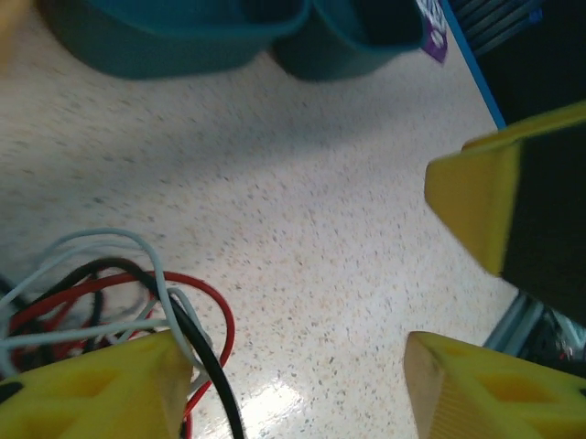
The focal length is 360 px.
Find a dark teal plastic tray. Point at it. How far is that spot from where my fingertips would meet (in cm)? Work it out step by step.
Where the fingertips would meet: pixel (297, 349), depth ~ 9.3 cm
Dark teal plastic tray: pixel (126, 38), depth ~ 17.5 cm
Ahead = object depth - fingertip depth = 17.5 - 9.3 = 8.2 cm
Right of the fingertips ~ -8.4 cm
Down from the fingertips ~ -12.4 cm
Distance = sqrt(ahead**2 + right**2 + down**2) = sqrt(8.2**2 + (-8.4)**2 + (-12.4)**2) = 17.1 cm
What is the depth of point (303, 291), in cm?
25.7
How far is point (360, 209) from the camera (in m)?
0.317
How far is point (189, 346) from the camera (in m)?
0.091
